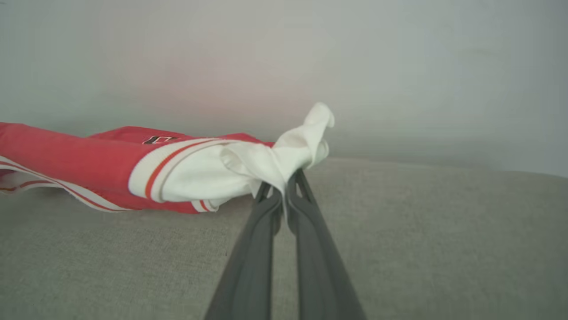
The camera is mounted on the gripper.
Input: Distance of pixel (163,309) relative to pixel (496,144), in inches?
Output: Just about 21.2 inches.
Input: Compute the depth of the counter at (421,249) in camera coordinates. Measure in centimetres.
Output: Roughly 18.0 centimetres.
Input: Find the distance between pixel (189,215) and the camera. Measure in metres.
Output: Somewhere near 0.210 metres.
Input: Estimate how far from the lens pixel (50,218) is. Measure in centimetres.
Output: Roughly 21.6 centimetres.
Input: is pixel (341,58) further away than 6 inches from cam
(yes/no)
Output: Yes
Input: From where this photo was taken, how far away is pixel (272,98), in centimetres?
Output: I'd estimate 36.4 centimetres.
